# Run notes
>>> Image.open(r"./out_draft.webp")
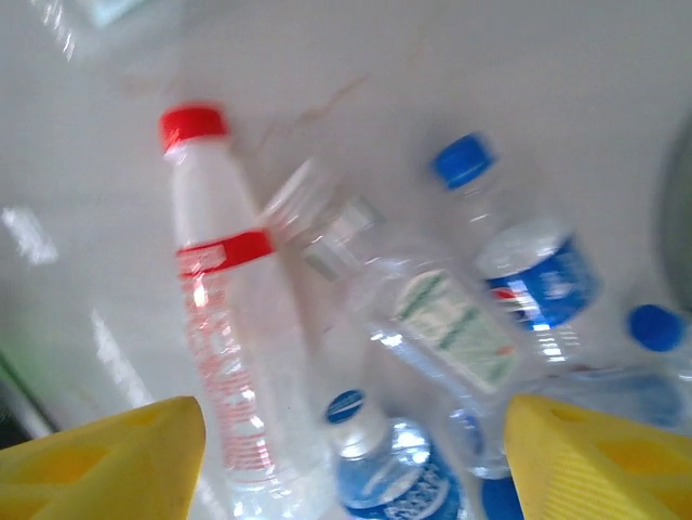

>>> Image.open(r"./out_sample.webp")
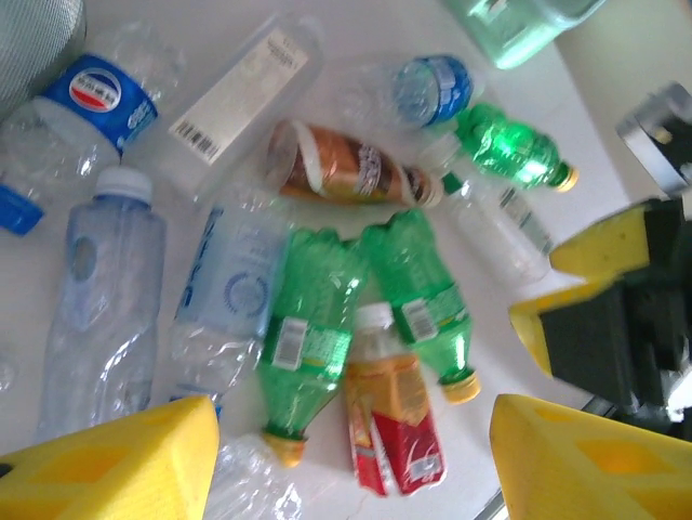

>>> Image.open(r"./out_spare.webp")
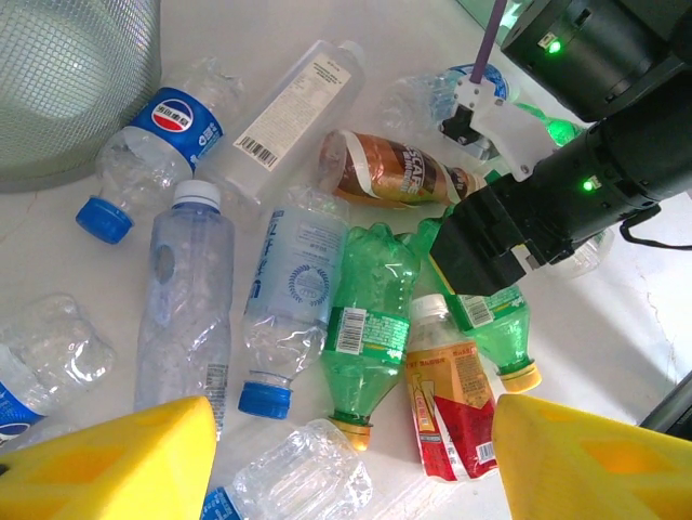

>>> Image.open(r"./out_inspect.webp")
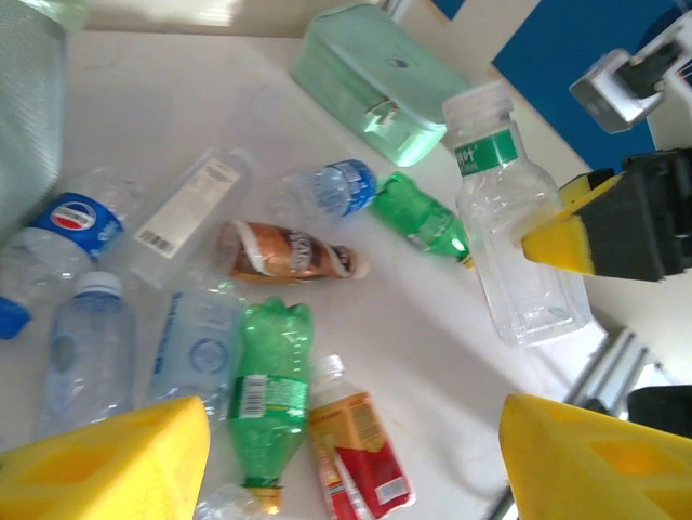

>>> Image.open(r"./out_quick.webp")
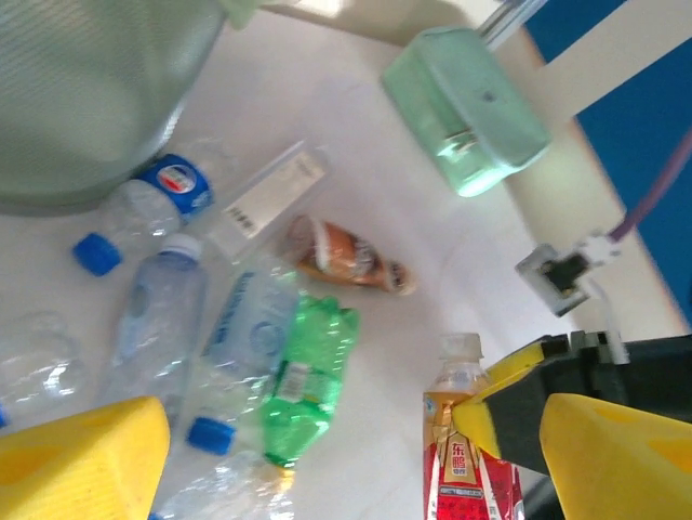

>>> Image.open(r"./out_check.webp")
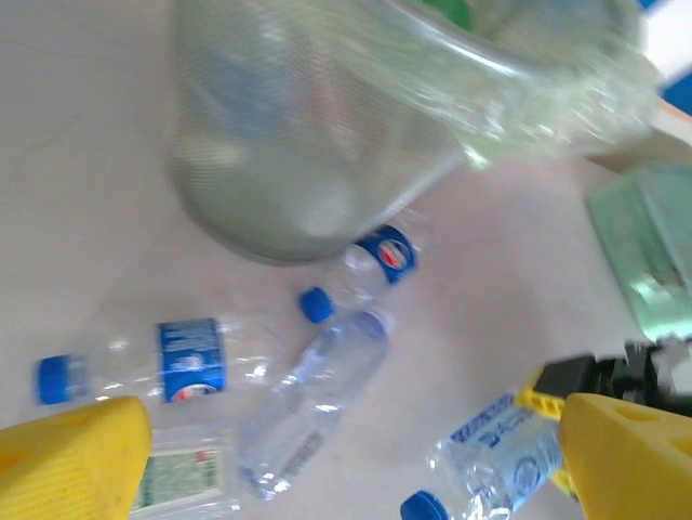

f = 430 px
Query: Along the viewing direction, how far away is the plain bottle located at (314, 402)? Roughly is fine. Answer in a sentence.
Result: The plain bottle located at (314, 402) is at a depth of 14 in.
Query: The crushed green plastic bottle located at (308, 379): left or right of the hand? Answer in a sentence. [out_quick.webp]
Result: To line up with the crushed green plastic bottle located at (308, 379), the gripper must shift left.
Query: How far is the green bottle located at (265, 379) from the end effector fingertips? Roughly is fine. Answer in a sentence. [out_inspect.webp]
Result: The gap between the jaw tips and the green bottle located at (265, 379) is about 9 in.
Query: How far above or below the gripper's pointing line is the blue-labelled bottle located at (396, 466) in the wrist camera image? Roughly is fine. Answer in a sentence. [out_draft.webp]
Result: The TCP, moving up or down in the tool frame to center on the blue-labelled bottle located at (396, 466), needs to go 5 in down.
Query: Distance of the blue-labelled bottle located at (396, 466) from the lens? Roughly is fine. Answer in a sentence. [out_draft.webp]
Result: Relative to the camera, the blue-labelled bottle located at (396, 466) sits at a depth of 9 in.
